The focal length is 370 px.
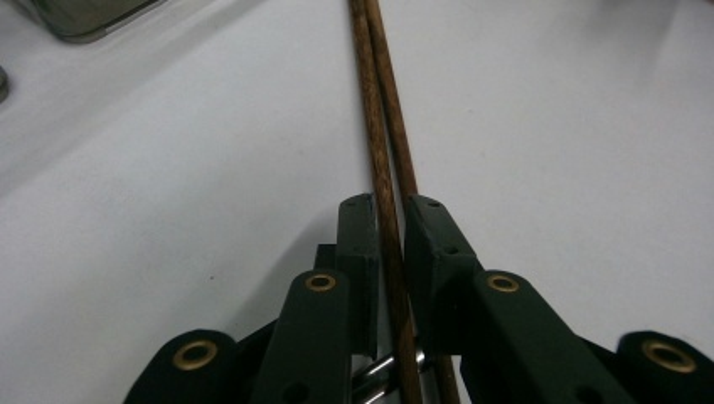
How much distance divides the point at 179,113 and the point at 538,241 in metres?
0.136

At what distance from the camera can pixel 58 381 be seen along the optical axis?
0.297 feet

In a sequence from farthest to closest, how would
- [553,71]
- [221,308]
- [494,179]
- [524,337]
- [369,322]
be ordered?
[553,71] → [494,179] → [221,308] → [369,322] → [524,337]

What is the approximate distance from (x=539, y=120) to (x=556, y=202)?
0.131 feet

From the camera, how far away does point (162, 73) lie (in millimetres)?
140

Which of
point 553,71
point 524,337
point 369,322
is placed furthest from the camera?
point 553,71

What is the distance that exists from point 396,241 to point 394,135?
2.05 inches

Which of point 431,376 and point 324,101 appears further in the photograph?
point 324,101

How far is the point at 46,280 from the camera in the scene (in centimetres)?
10.1

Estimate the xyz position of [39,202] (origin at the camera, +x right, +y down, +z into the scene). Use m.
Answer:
(-0.097, 0.000, 0.110)

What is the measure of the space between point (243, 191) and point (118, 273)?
43 mm

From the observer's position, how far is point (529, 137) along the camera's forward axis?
0.149 metres

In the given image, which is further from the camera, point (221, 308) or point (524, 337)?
point (221, 308)

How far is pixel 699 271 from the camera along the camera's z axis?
0.427 ft

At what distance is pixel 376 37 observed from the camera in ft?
0.523

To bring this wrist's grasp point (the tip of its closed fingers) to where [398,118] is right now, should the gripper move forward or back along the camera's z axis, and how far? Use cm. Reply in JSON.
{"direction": "forward", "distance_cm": 2.7}

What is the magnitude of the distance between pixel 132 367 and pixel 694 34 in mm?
299

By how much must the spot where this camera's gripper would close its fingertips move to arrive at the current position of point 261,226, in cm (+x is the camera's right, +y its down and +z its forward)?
(-4.0, 0.0, 0.3)

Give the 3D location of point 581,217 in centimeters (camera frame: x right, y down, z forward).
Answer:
(8.3, 0.6, 13.4)

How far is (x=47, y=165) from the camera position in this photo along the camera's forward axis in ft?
0.382

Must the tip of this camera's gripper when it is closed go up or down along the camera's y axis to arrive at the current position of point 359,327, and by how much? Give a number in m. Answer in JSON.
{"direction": "down", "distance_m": 0.019}

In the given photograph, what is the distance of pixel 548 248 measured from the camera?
12.6 centimetres

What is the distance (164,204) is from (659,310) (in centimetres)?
16.6

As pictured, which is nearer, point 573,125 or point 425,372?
point 425,372

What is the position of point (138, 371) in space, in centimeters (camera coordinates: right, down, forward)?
(-5.6, 4.4, 9.4)

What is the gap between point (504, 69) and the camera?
0.167 m

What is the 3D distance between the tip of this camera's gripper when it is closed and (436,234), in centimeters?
3.5
